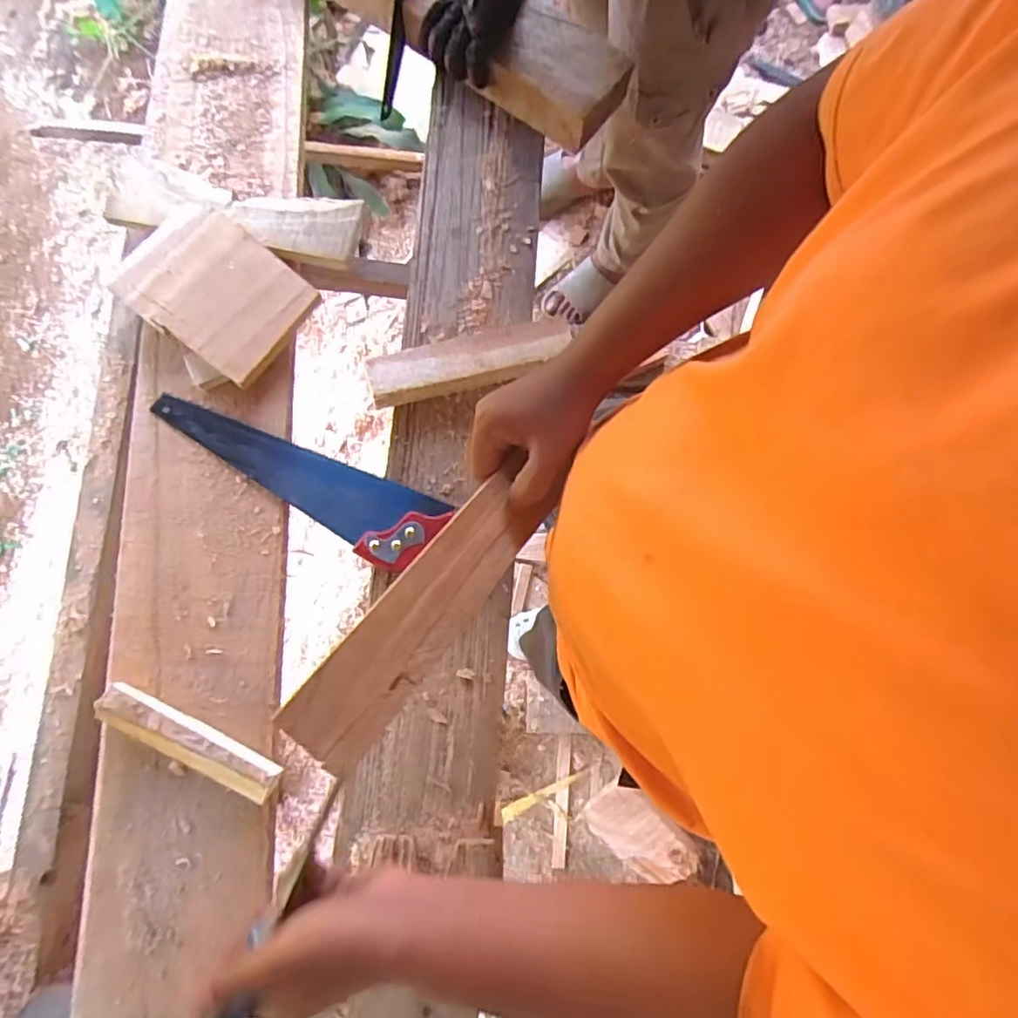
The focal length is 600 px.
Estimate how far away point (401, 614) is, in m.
0.41
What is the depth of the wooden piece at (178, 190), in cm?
71.3
